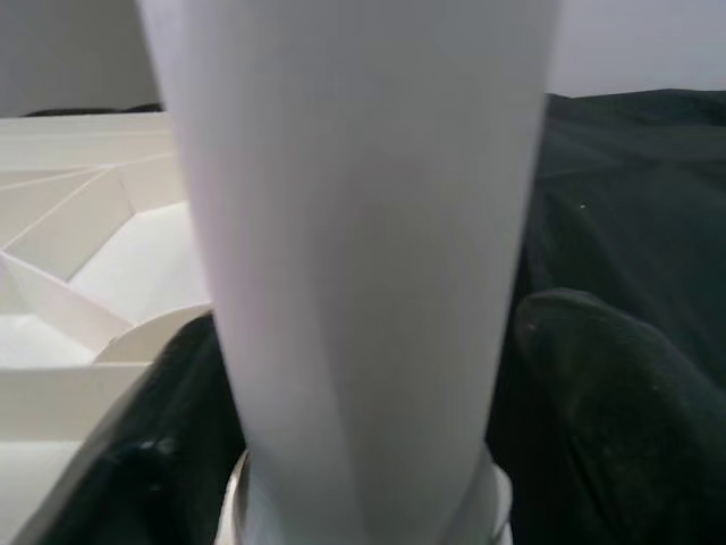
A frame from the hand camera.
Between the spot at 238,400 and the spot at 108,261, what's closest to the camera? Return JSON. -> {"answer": "spot at 238,400"}
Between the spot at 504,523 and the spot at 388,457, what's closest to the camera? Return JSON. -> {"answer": "spot at 388,457"}
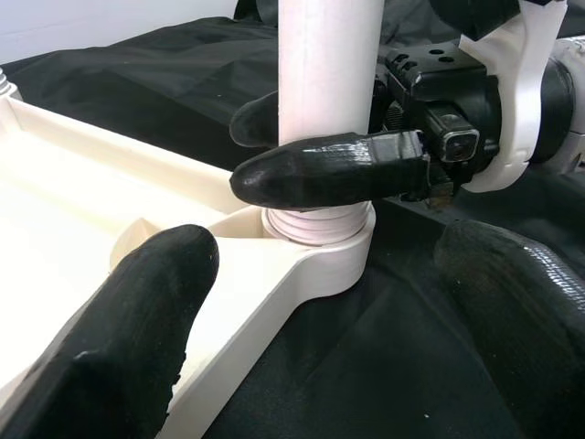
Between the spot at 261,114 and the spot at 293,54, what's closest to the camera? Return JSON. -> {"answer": "spot at 293,54"}
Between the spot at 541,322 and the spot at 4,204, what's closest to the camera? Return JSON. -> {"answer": "spot at 541,322"}
